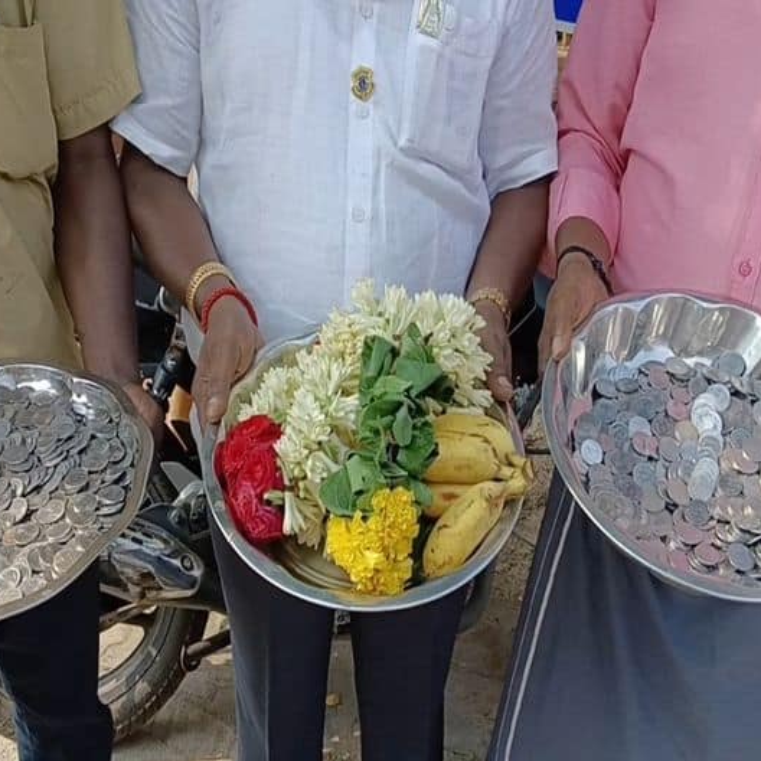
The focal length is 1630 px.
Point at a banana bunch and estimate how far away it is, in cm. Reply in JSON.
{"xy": [470, 487], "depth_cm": 145.3}
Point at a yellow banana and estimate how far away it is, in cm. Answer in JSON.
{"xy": [469, 523], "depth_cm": 141.8}
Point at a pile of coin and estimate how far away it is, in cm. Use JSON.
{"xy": [711, 470], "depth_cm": 153.1}
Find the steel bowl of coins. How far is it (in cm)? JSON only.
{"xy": [717, 450], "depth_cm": 154.5}
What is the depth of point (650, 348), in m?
1.629
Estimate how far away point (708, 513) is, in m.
1.510
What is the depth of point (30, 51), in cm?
150.9
